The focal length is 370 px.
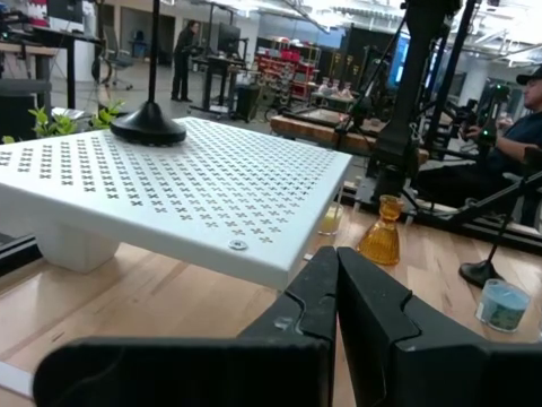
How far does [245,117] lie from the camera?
12.240ft

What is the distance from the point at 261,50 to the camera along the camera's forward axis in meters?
3.781

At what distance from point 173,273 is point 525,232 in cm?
70.3

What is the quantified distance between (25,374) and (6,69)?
131.87 inches

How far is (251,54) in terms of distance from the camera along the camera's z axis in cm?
387.7

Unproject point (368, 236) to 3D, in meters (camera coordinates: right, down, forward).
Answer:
(0.153, 0.052, 0.562)

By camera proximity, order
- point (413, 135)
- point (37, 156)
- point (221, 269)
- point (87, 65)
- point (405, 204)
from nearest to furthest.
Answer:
point (221, 269), point (37, 156), point (413, 135), point (405, 204), point (87, 65)

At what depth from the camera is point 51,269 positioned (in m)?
0.410

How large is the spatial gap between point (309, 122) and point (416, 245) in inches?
65.38

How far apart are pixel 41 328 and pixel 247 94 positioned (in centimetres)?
354.0

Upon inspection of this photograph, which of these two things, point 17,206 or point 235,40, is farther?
point 235,40

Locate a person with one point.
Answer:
[525,126]

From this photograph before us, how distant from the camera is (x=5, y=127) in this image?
275.5cm

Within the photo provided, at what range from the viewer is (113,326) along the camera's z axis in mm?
343

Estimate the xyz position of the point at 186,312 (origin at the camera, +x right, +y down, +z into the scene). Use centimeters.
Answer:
(-8.4, 10.9, 37.4)

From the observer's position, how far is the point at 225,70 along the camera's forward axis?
3.773m

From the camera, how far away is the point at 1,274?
0.395 meters

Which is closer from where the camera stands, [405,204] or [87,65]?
[405,204]
